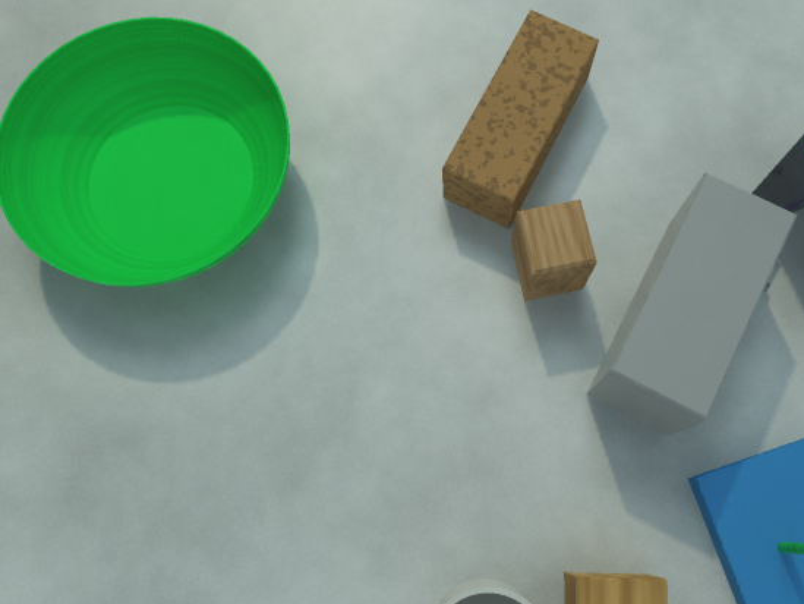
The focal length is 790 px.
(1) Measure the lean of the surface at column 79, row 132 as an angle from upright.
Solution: 44°.
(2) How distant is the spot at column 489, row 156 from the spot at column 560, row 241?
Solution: 5.0 cm.
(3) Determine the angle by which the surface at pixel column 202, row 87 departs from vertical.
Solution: 44°.
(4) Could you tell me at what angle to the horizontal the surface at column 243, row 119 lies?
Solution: 44°.
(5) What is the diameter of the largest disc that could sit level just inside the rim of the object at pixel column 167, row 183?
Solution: 12.1 cm.
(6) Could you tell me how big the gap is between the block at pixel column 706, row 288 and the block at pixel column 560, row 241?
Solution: 2.2 cm.
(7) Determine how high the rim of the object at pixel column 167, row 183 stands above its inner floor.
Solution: 3.5 cm.
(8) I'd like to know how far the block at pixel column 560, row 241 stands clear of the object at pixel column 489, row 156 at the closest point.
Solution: 0.7 cm.
